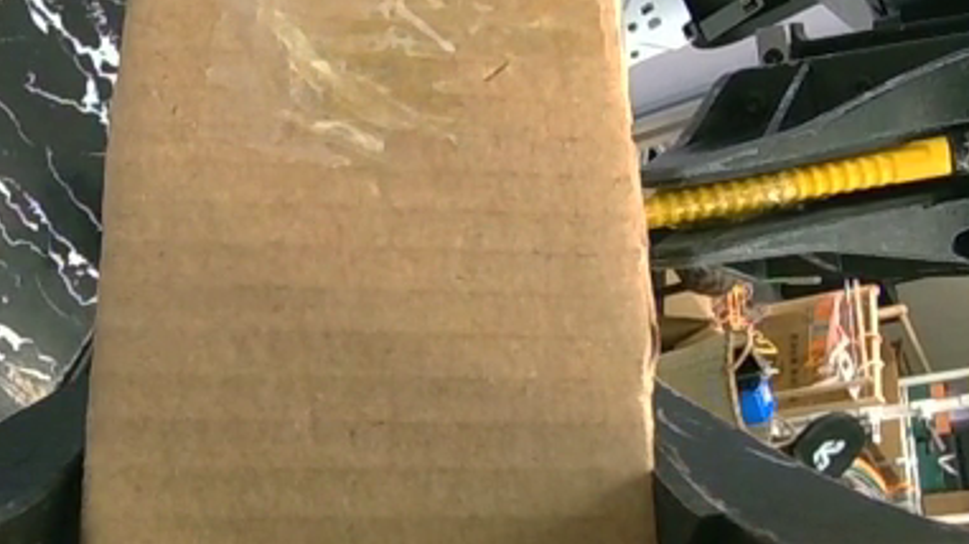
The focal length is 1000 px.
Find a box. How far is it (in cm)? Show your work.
Pixel: (372, 537)
Opposite edges: (98, 315), (653, 320)
Size in pixels = sqrt((653 - 98)**2 + (320 - 315)**2) = 555 px
Real size ~ 5.0 cm
Depth = focal length * real size / size in pixels = 1000 * 5.0 / 555 = 9.0 cm
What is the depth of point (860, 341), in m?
3.47
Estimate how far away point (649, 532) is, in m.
0.09
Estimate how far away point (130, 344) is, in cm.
8.6
